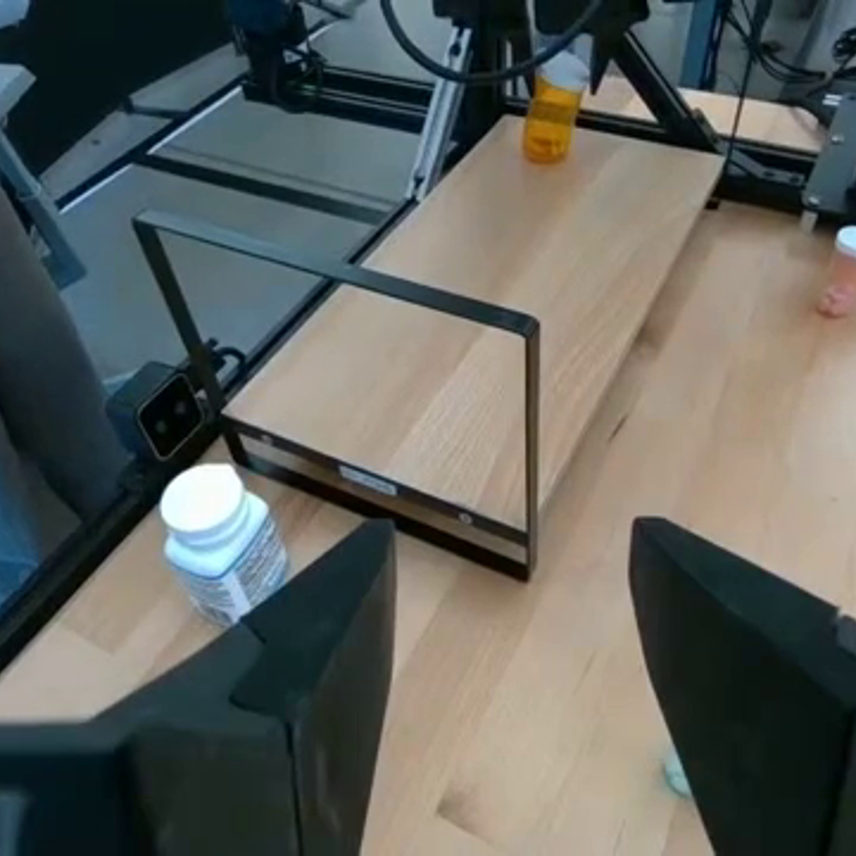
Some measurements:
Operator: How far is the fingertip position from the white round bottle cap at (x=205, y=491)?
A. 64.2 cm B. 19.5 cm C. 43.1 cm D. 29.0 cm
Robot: D. 29.0 cm
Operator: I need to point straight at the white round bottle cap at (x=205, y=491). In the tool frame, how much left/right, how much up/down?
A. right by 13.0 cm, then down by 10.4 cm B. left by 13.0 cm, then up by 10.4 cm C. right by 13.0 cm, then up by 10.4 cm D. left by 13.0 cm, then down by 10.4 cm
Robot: D. left by 13.0 cm, then down by 10.4 cm
